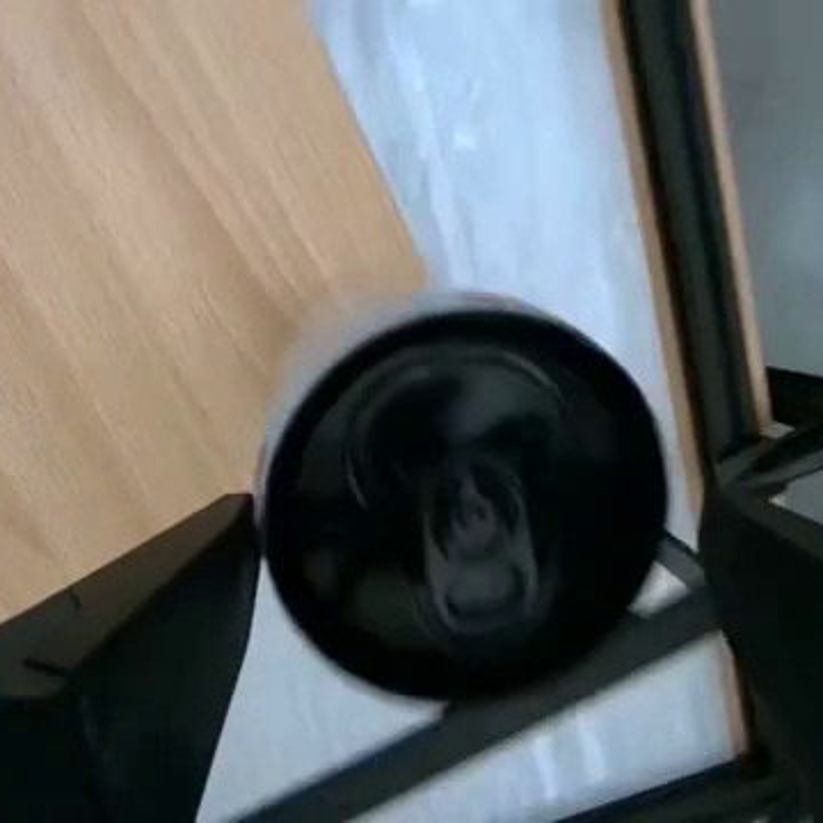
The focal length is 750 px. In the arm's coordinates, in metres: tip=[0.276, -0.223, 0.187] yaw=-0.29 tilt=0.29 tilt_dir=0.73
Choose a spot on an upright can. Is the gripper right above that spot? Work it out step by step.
Upright can: at (465, 494)
Spot straight below the gripper: (476, 538)
Offset right in the image: about -0.005 m
Offset up in the image: about 0.009 m
Image right, in the arm's axes = (cos(yaw), sin(yaw)) = (cos(-0.29), sin(-0.29)) = (0.958, -0.286)
Image up, in the arm's axes = (-sin(yaw), cos(yaw)) = (0.286, 0.958)
Move = offset right * image right + offset up * image up = -0.005 * (0.958, -0.286) + 0.009 * (0.286, 0.958) = (-0.002, 0.010) m
New position = tip + move = (0.276, -0.223) + (-0.002, 0.010) = (0.274, -0.213) m
Length of the move = sqrt((-0.002)^2 + 0.010^2) = 0.010 m
Lined up (within 0.02 m)? 0.010 < 0.02, so yes
